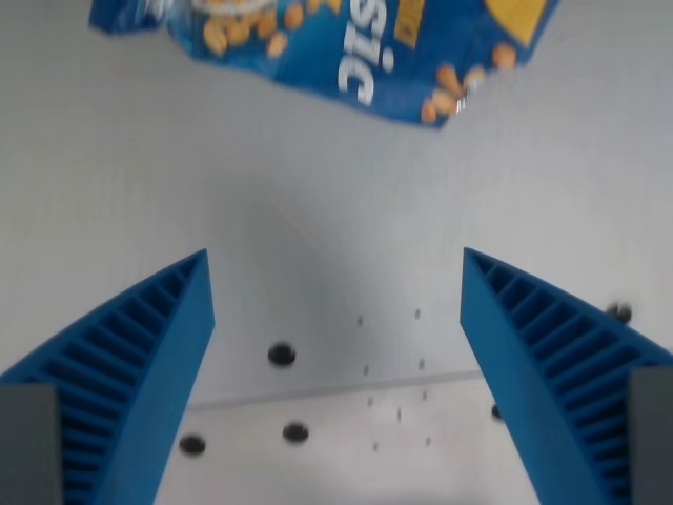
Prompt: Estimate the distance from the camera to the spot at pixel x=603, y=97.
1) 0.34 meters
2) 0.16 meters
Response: 1

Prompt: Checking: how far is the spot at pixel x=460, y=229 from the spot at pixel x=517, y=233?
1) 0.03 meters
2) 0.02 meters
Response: 1

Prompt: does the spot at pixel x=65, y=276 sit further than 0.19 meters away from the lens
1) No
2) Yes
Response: 2

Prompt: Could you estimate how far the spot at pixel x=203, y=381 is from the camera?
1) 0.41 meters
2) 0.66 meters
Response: 1

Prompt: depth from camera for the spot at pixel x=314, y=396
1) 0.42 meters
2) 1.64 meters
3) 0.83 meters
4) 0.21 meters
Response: 1

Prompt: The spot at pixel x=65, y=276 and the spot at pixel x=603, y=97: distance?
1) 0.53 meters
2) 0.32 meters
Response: 2

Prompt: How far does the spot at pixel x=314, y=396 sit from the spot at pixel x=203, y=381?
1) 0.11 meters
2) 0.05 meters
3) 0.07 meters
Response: 3

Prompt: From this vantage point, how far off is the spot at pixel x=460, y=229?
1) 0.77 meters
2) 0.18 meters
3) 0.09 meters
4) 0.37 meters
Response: 4

